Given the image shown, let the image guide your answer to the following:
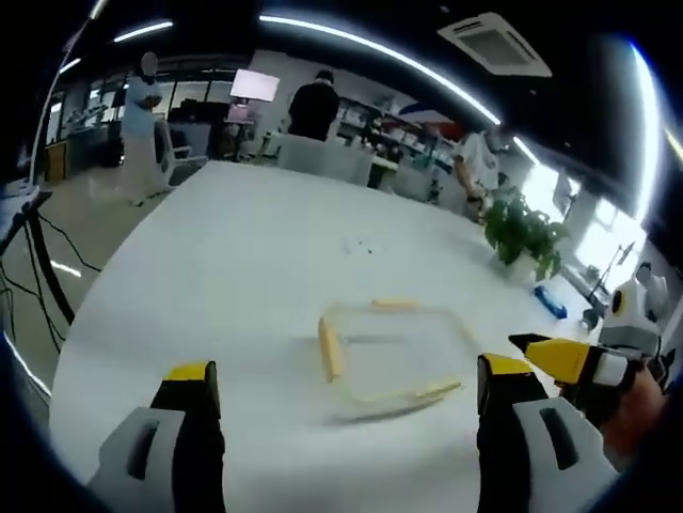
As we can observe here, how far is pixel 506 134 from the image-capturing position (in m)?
1.197

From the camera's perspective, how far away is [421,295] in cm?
40.9

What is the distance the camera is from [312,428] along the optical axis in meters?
0.165

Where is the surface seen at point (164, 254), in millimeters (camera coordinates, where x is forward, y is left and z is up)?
(279, 298, 1)

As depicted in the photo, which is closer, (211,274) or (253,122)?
(211,274)

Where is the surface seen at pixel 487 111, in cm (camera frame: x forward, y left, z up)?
(317.9, -276.2, 285.5)

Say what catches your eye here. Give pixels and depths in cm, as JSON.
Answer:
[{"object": "white worktop", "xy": [235, 267], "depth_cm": 32.0}, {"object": "container", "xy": [390, 347], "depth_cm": 28.2}]

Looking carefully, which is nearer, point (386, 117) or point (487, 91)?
point (487, 91)

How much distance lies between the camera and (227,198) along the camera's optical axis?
0.517 meters

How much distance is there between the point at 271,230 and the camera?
447 mm

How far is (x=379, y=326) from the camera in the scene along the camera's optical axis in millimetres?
311

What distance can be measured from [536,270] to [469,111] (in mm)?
5205

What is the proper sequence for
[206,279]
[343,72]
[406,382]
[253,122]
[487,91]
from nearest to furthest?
1. [406,382]
2. [206,279]
3. [253,122]
4. [487,91]
5. [343,72]

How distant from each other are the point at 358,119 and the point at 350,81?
3.048 feet

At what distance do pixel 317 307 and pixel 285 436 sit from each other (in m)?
0.184

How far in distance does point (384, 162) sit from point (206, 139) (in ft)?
9.920

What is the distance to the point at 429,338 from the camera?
12.44 inches

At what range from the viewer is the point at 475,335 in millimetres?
350
